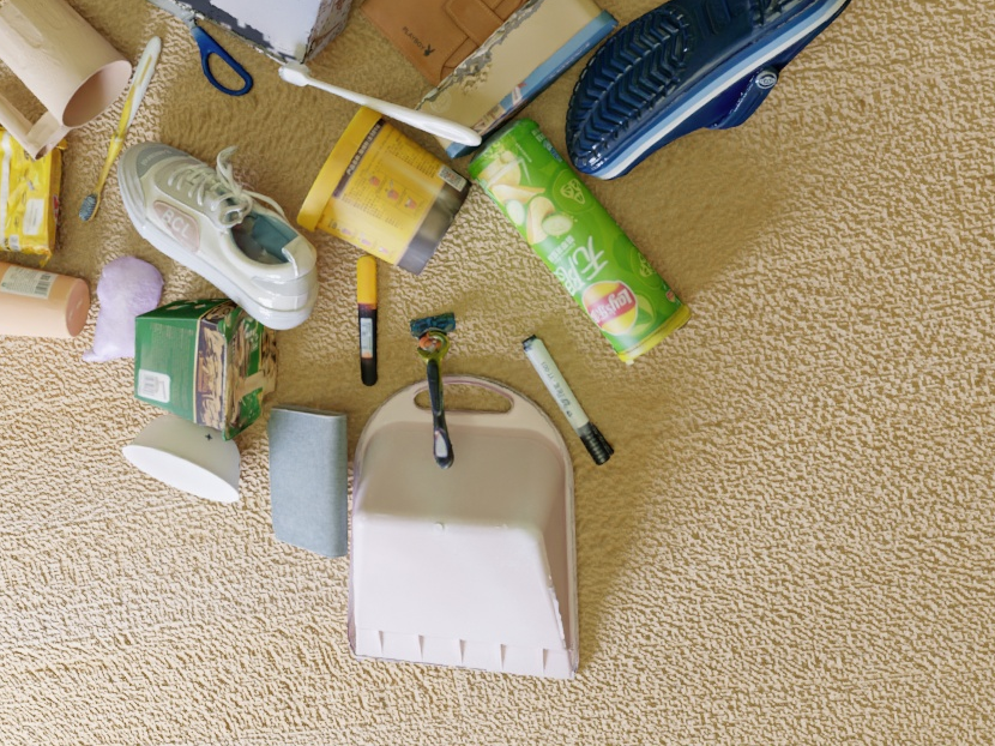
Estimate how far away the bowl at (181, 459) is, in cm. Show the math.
Opposite edges: (122, 450), (239, 492)
Real span across the view ≈ 11.8 cm
Span in the image = √((239 - 122)² + (492 - 450)²) = 124 px
Focal length ≈ 1100 px
Distance from the camera = focal length × real span / span in the image = 1100 × 11.8 / 124 = 104.7 cm
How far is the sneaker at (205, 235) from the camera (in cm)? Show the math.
Opposite edges: (144, 142), (294, 327)
Real span across the view ≈ 20.6 cm
Span in the image = √((294 - 144)² + (327 - 142)²) = 238 px
Distance from the camera = focal length × real span / span in the image = 1100 × 20.6 / 238 = 95.2 cm
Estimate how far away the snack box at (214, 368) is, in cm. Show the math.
Opposite edges: (134, 368), (276, 368)
Real span across the view ≈ 13.0 cm
Span in the image = 276 - 134 = 142 px
Distance from the camera = focal length × real span / span in the image = 1100 × 13.0 / 142 = 100.7 cm
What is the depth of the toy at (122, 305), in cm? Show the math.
Opposite edges: (132, 255), (112, 360)
Real span across the view ≈ 10.2 cm
Span in the image = √((132 - 112)² + (360 - 255)²) = 107 px
Distance from the camera = focal length × real span / span in the image = 1100 × 10.2 / 107 = 104.9 cm
